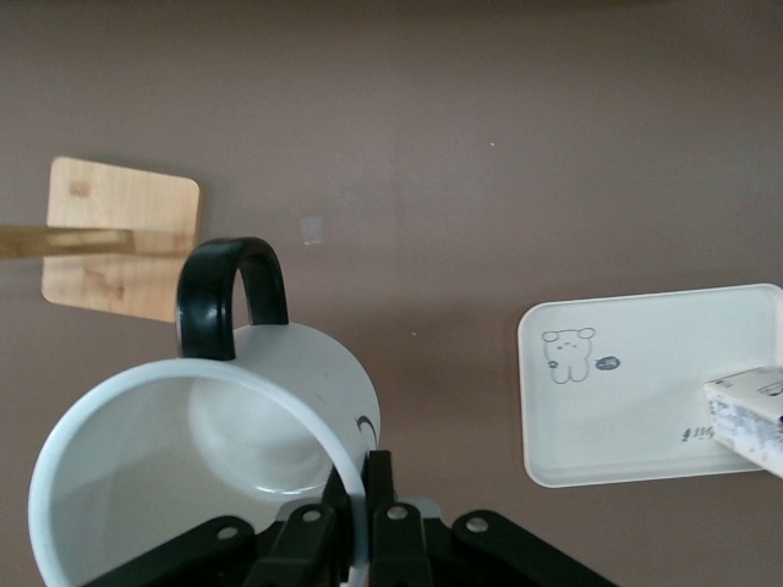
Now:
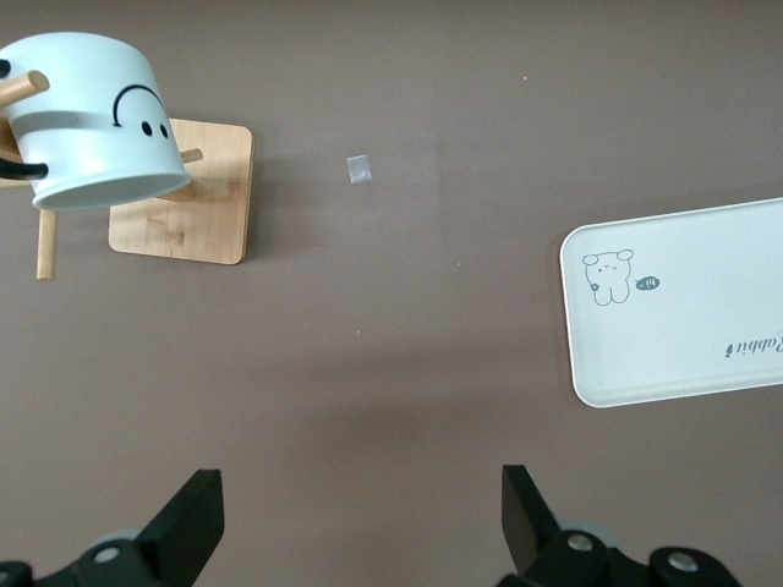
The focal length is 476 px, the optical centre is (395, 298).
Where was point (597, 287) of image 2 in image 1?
[555, 365]
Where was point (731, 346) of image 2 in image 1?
[688, 431]
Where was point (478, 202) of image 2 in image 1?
[437, 271]
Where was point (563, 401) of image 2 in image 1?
[514, 478]
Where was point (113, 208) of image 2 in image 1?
[47, 258]
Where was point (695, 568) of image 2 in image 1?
on the gripper
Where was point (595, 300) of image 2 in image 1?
[552, 377]
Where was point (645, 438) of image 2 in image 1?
[595, 518]
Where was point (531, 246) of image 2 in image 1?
[489, 319]
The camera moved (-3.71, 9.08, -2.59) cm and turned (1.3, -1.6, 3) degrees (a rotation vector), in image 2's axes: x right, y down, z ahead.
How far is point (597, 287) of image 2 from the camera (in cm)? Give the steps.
Match in image 1: (555, 365)
Lens distortion: small
Corrected for the turn = (555, 365) rotated by (-1.3, 1.6, -3) degrees = (574, 368)
Shift in y = 368 - 287 = 81 px
Pixels from centre = 368 - 298 = 70 px
Depth = (focal length * move down - pixels from centre * move ahead) / shift = (476 * 9.08 - 70 * (-2.59)) / 81 = (4322.08 - (-181.3)) / 81 = 4503.38 / 81 = 55.6 cm
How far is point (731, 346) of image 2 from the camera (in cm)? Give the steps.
Match in image 1: (688, 431)
Lens distortion: small
Corrected for the turn = (688, 431) rotated by (-1.3, 1.6, -3) degrees = (716, 429)
Shift in y = 429 - 346 = 83 px
Pixels from centre = 429 - 298 = 131 px
Depth = (focal length * move down - pixels from centre * move ahead) / shift = (476 * 9.08 - 131 * (-2.59)) / 83 = (4322.08 - (-339.29)) / 83 = 4661.37 / 83 = 56.2 cm
